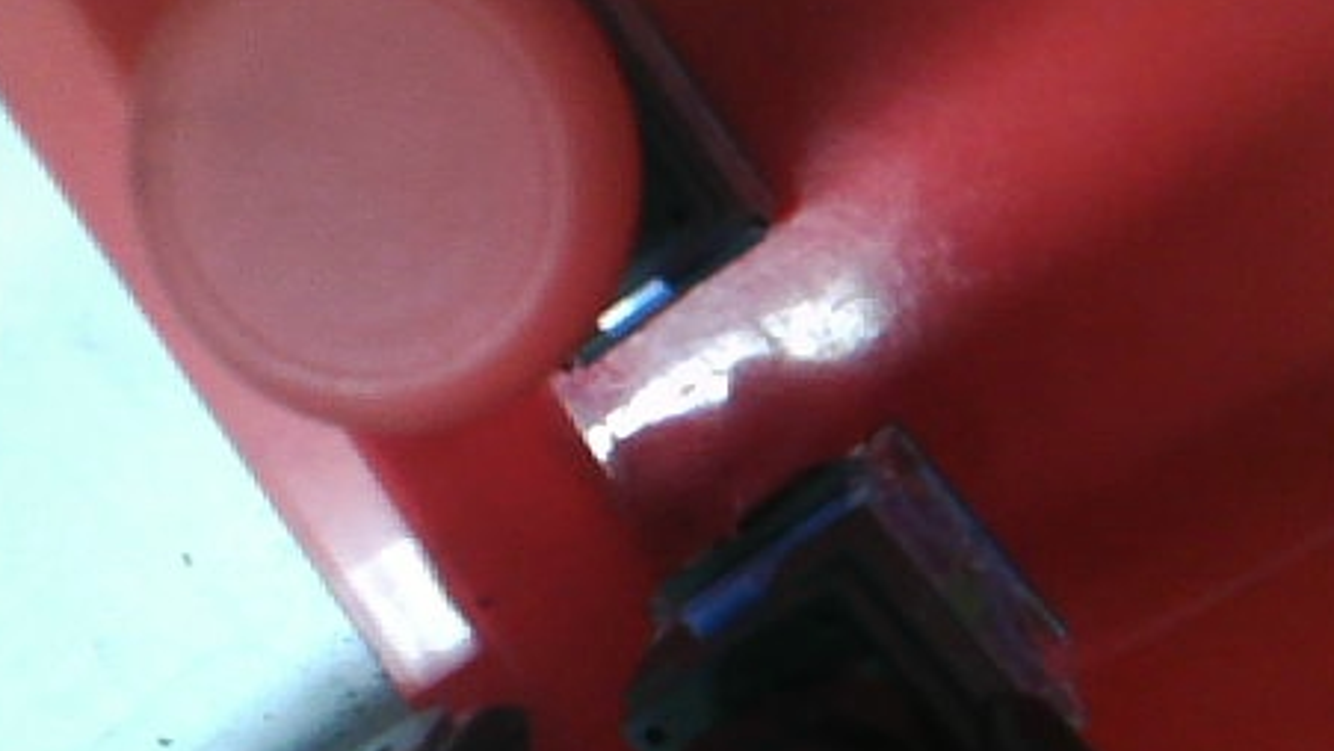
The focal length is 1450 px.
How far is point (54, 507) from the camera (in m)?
0.199
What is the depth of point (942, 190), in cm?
17.5
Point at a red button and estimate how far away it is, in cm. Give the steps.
Location: (388, 161)
Opposite edges: (161, 274), (608, 50)
Apparent size = √((608 - 161)² + (274 - 50)²) = 500 px
Real size ≈ 3.7 cm
Depth = focal length × real size / apparent size = 1450 × 3.7 / 500 = 10.7 cm
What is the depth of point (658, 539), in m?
0.184
